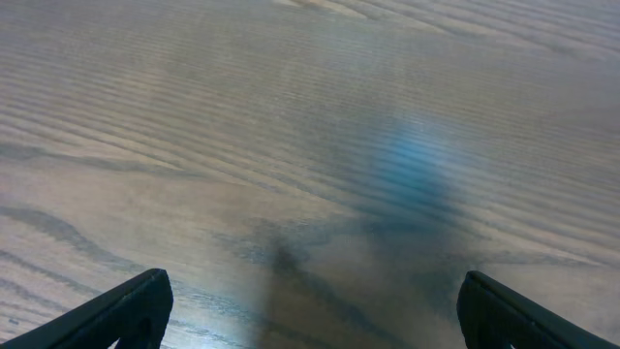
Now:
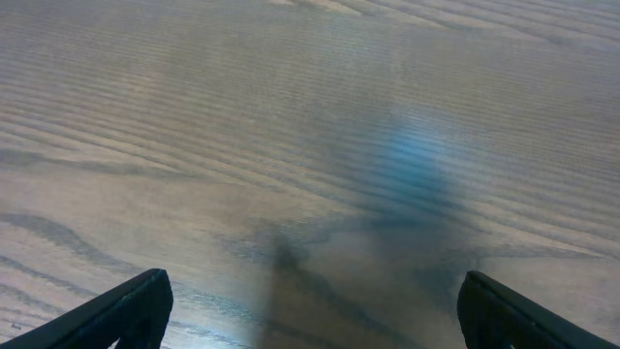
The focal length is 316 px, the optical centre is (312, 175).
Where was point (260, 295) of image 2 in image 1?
[259, 295]
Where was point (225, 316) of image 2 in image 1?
[224, 316]
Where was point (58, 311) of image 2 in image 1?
[57, 307]
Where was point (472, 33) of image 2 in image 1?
[476, 39]
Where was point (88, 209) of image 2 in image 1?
[89, 205]
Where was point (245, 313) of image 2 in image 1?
[244, 313]
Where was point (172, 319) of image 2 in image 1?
[172, 318]
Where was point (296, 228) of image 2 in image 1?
[297, 229]
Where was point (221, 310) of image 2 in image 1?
[220, 310]
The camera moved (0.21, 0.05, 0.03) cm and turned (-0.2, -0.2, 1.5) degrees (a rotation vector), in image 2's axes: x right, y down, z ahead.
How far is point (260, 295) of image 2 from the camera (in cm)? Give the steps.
Match in image 1: (259, 295)
Lens distortion: small
With the camera's turn undone = (259, 295) rotated by (0.2, 0.2, -1.5) degrees = (263, 295)
Parallax in x = 263 − 260 = 3 px, too small to triangulate
Depth by eye ≈ 17.8 cm
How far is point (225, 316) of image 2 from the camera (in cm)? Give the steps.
Match in image 1: (224, 316)
Lens distortion: small
With the camera's turn undone = (224, 316) rotated by (0.2, 0.2, -1.5) degrees = (229, 317)
Parallax in x = 229 − 225 = 4 px, too small to triangulate
Depth by eye ≈ 17.3 cm
